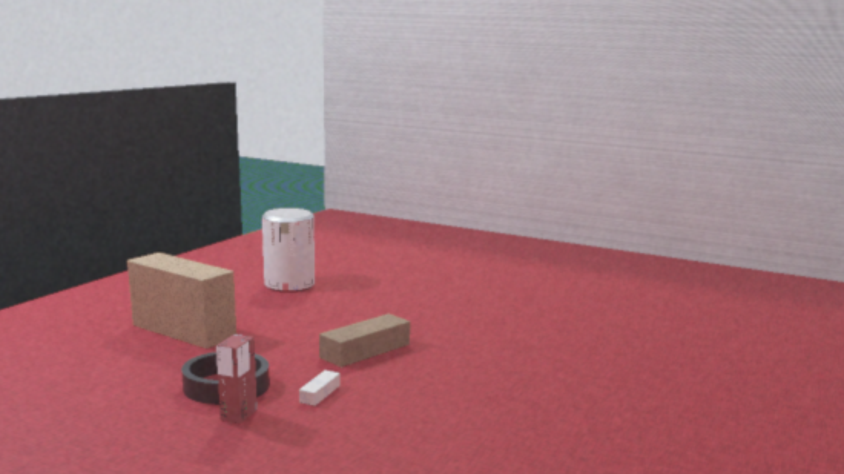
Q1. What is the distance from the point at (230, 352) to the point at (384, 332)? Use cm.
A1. 24.7

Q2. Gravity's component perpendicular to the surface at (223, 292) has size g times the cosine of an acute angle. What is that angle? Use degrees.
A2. 90

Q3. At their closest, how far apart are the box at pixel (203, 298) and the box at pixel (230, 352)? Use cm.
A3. 17.5

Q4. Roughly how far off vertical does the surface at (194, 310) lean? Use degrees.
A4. 0

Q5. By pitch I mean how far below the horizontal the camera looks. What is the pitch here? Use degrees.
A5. 14

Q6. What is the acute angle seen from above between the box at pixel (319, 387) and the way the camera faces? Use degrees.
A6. 21

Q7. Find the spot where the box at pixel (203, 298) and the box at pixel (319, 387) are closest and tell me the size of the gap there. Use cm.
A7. 17.8

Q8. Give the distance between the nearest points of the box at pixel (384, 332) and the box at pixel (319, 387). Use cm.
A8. 4.8

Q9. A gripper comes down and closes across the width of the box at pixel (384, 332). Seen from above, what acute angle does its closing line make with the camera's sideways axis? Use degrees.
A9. 44

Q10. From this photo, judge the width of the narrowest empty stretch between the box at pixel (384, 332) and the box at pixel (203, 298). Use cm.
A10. 12.6

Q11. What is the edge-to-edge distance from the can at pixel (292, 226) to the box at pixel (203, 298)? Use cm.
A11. 16.8

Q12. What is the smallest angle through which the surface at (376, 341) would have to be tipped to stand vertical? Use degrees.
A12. 1

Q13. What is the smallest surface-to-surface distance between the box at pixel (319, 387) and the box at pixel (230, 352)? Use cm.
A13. 4.6

